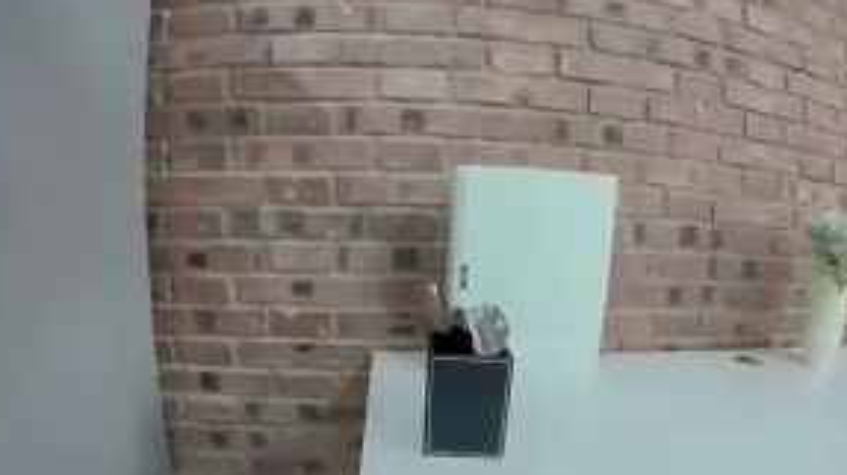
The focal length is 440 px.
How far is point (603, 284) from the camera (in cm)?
60.4
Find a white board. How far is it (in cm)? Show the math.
Pixel: (526, 252)
Opposite edges: (523, 381), (535, 169)
Apparent size = √((535 - 523)² + (381 - 169)²) = 212 px
True size ≈ 30.1 cm
Depth = focal length × true size / apparent size = 440 × 30.1 / 212 = 62.5 cm
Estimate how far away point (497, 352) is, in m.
0.427
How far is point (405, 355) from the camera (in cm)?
72.6
